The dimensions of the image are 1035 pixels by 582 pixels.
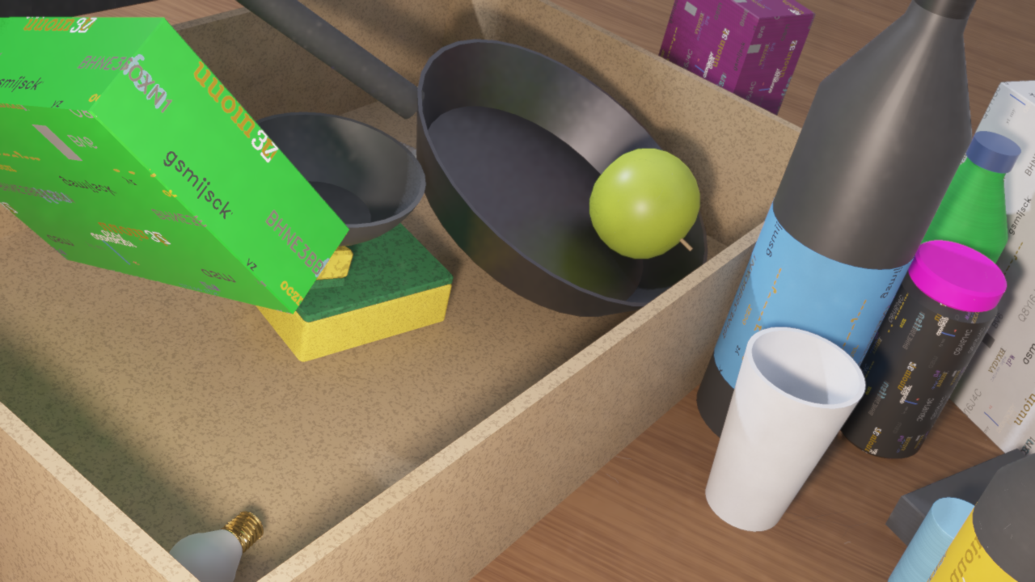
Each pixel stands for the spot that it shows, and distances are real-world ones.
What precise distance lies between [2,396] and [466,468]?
11.47 inches

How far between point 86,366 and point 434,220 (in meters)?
0.29

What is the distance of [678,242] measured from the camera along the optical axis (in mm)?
851

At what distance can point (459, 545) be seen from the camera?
582mm

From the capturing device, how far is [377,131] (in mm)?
748

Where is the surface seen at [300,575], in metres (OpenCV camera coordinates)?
(-0.085, 0.111, 0.455)

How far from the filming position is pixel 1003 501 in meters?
0.53

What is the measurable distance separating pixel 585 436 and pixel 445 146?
0.827ft

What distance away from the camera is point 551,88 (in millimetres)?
885

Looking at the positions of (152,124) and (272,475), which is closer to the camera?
(152,124)

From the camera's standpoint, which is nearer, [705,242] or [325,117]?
[325,117]

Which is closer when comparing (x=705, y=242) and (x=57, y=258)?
(x=57, y=258)

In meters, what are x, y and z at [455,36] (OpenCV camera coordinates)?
(-0.055, -0.226, 1.037)

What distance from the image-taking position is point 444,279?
76.3cm

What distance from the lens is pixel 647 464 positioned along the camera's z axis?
72.3 centimetres

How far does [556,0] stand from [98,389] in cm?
78.0

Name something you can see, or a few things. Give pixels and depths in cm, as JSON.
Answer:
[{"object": "pan", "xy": [512, 162], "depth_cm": 83.9}, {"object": "sponge", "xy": [369, 298], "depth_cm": 73.0}]

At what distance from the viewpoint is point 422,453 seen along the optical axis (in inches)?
27.02
